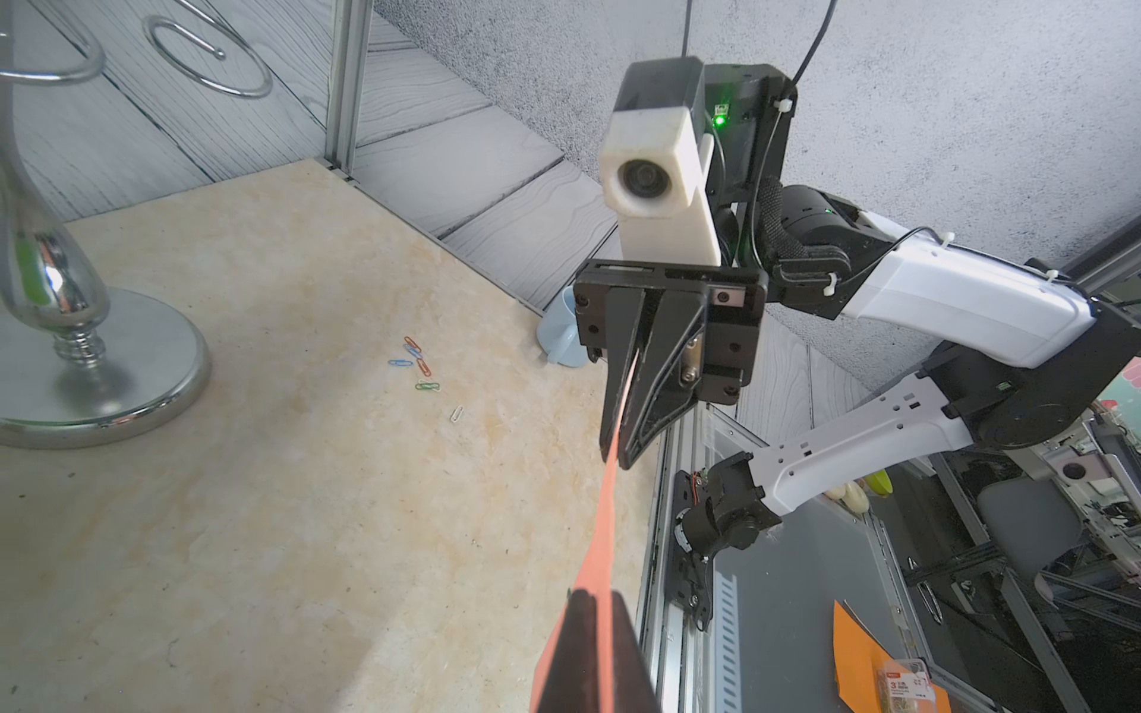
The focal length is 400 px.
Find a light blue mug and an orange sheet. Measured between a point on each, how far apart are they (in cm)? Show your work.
Light blue mug: at (556, 333), depth ≈ 61.7 cm
Orange sheet: at (861, 657), depth ≈ 60.6 cm
Difference across the image ≈ 65.6 cm
Depth difference = 61.7 − 60.6 = 1.1 cm
Total distance = √(difference across the image² + depth difference²) = √(65.6² + 1.1²) = 65.6 cm
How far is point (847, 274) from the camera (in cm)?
26.3
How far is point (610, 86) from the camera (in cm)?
57.1
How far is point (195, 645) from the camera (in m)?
0.273
